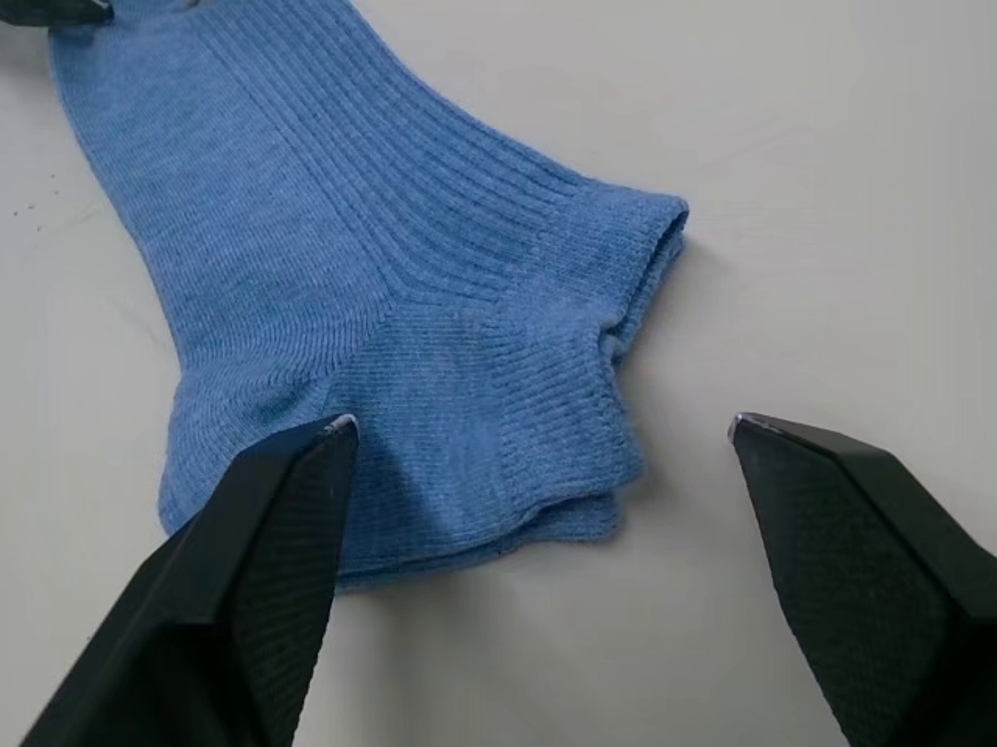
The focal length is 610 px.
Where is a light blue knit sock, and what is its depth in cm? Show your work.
Position in the image: (362, 252)
Endpoints: (164, 308), (685, 204)
Span in pixels = sqrt((685 - 164)**2 + (308 - 204)**2) = 531 px
Physical span ~ 10.3 cm
Distance from the camera = focal length * physical span / span in pixels = 610 * 10.3 / 531 = 11.8 cm
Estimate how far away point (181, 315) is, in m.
0.122
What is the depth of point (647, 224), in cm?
10.2
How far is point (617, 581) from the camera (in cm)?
9.8
